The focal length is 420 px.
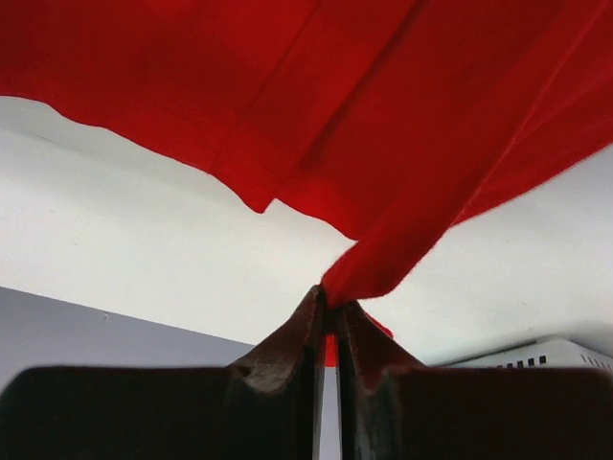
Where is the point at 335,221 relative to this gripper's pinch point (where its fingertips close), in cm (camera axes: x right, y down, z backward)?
(0.7, -2.4, -6.6)

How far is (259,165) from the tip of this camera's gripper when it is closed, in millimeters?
65

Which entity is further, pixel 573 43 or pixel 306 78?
pixel 306 78

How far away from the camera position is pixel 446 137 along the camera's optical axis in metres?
0.162

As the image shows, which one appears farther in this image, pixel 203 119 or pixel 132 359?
pixel 132 359

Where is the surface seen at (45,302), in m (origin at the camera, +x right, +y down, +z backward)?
(-0.239, 0.067, -0.392)

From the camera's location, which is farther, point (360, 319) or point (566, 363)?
point (566, 363)

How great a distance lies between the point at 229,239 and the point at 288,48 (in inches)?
5.36

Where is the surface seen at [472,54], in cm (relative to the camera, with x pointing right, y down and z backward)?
(5.5, -5.8, -13.3)

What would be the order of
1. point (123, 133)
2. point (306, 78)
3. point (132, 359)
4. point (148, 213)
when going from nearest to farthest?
point (306, 78), point (123, 133), point (148, 213), point (132, 359)

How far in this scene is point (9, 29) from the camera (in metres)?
0.142

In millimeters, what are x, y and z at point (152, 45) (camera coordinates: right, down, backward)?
(-51, -62, -143)

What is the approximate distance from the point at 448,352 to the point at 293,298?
185 millimetres

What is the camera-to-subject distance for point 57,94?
0.522 ft

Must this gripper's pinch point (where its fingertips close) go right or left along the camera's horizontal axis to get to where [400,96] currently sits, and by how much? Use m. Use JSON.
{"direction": "right", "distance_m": 0.026}

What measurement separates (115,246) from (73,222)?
31mm

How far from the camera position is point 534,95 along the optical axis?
0.135 meters

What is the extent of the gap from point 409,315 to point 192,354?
22.3cm

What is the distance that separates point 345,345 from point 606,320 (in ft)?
1.042

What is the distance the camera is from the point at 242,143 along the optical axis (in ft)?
0.569

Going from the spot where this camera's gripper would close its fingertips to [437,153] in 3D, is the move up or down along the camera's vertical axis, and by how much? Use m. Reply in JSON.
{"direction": "up", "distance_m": 0.051}

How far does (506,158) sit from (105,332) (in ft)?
1.259

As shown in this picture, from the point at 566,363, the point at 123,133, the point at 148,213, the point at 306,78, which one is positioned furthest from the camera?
the point at 566,363

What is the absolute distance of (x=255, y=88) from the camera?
153mm

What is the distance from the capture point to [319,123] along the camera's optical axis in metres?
0.162

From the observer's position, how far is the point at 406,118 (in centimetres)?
15.9

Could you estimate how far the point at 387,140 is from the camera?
0.555ft
